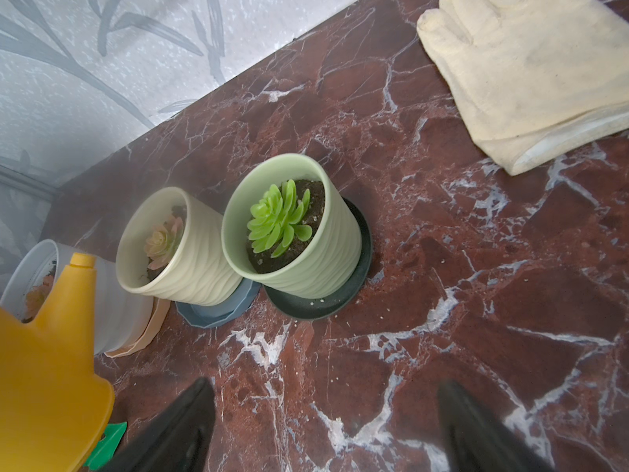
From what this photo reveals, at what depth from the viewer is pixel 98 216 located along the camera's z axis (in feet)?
1.83

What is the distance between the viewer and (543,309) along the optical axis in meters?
0.19

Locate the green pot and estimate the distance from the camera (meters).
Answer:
(324, 262), 0.206 meters

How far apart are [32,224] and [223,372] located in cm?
76.4

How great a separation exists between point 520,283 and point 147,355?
0.43 m

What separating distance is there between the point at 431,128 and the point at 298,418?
0.30 m

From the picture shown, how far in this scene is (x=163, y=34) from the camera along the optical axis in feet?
1.52

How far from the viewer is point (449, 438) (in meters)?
0.09

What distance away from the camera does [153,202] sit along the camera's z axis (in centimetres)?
29.8

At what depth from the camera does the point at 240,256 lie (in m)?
0.22

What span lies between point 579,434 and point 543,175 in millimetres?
177

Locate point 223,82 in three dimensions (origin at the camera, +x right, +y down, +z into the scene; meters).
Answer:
(-0.180, -0.287, 0.542)

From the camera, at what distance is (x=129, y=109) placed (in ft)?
1.89

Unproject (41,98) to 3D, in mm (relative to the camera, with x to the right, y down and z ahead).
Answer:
(-533, -250, 541)

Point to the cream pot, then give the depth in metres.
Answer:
(200, 270), 0.263 metres

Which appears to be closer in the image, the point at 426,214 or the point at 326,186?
the point at 326,186

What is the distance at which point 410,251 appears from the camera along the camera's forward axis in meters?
0.25

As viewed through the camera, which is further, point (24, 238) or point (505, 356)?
point (24, 238)
